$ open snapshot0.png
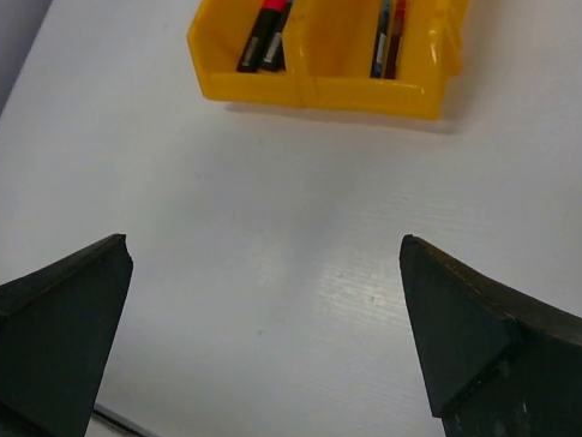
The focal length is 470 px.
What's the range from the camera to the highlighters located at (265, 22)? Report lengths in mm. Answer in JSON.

{"answer_mm": 478}

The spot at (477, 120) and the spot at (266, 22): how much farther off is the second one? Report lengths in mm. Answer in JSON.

{"answer_mm": 113}

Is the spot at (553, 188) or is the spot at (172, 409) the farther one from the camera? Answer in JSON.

{"answer": "spot at (172, 409)"}

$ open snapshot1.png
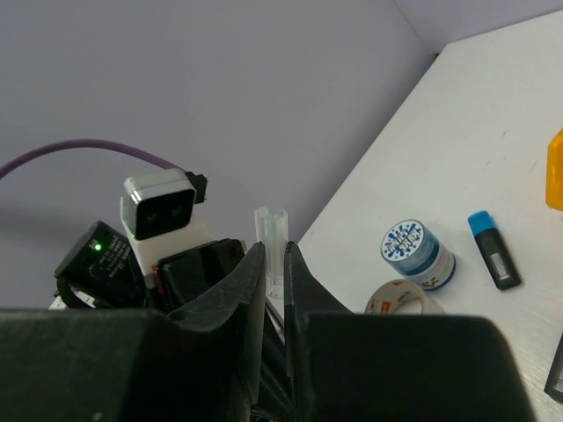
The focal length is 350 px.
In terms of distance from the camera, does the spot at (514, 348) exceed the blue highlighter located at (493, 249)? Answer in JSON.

{"answer": false}

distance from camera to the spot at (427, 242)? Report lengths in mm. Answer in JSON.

{"answer_mm": 400}

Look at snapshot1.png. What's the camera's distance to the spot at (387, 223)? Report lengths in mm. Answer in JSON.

{"answer_mm": 568}

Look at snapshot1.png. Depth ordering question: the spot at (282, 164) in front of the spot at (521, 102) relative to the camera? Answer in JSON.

{"answer": false}

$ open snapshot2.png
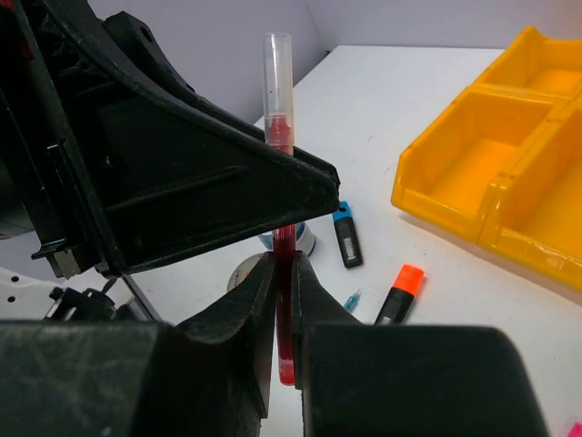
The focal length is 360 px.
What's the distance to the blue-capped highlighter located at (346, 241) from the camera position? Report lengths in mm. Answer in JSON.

{"answer_mm": 464}

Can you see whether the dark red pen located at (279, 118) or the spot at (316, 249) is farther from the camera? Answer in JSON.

{"answer": "spot at (316, 249)"}

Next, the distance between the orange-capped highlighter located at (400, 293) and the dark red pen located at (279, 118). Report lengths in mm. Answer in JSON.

{"answer_mm": 306}

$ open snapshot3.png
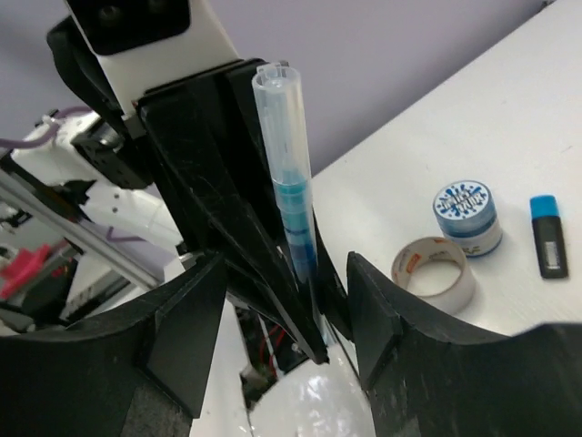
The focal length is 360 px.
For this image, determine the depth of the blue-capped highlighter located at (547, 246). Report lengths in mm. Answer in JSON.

{"answer_mm": 376}

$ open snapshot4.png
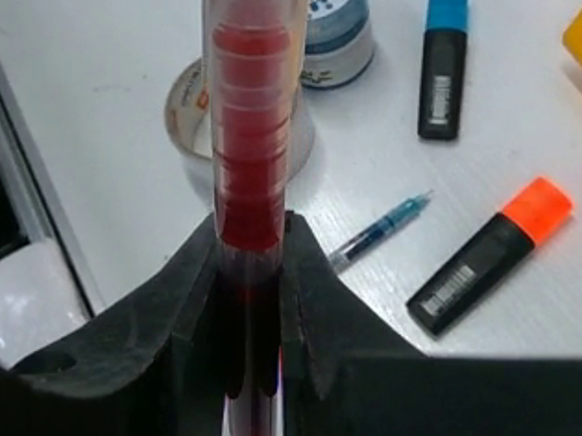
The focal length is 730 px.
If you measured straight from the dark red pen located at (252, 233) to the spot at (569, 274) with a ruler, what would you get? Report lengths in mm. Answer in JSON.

{"answer_mm": 328}

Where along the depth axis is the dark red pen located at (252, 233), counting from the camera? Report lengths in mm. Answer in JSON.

{"answer_mm": 104}

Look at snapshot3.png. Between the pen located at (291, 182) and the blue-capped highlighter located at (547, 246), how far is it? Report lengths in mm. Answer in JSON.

{"answer_mm": 389}

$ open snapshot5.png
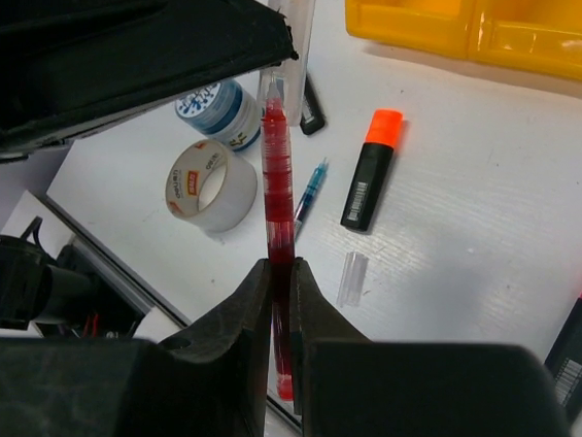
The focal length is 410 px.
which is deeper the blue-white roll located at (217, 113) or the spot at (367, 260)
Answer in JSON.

{"answer": "blue-white roll located at (217, 113)"}

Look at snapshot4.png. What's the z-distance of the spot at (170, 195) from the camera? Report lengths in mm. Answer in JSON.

{"answer_mm": 460}

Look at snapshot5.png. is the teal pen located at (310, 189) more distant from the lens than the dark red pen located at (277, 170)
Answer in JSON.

{"answer": true}

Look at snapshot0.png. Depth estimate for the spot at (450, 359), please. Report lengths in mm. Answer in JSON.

{"answer_mm": 108}

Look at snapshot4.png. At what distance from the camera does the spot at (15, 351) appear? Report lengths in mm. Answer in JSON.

{"answer_mm": 431}

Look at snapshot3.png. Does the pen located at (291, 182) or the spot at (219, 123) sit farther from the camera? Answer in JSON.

{"answer": "spot at (219, 123)"}

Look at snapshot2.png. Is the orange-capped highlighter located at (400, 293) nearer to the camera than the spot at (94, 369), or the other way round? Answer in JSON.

{"answer": "spot at (94, 369)"}

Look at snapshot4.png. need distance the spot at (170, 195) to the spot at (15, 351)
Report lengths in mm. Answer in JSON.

{"answer_mm": 129}

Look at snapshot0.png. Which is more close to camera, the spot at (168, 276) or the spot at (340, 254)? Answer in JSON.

{"answer": "spot at (340, 254)"}

